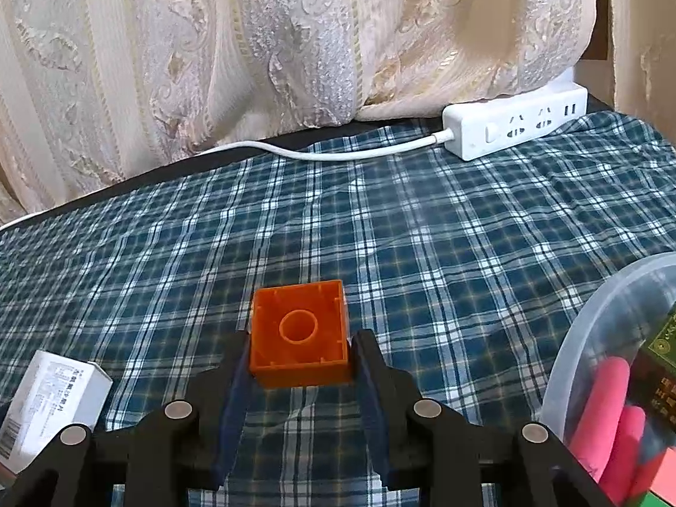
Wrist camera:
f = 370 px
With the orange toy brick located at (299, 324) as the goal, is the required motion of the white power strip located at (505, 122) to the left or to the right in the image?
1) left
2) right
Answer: 1
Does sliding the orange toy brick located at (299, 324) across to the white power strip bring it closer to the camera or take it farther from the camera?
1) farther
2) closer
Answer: 1
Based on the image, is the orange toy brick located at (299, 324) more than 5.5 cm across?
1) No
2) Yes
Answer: 1
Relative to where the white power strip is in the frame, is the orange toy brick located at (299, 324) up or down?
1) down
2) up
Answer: 1
